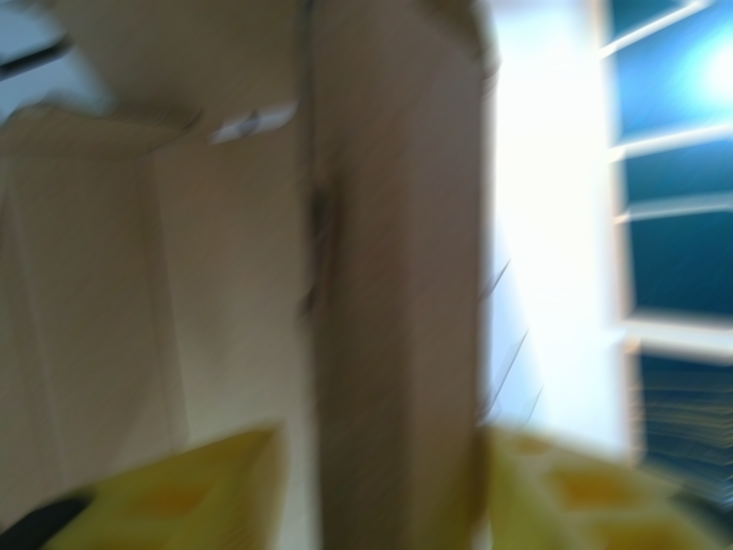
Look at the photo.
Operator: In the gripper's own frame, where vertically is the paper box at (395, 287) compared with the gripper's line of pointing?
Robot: Just 4.4 centimetres up.
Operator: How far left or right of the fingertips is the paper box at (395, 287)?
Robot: Looks like 0.2 centimetres to the right.
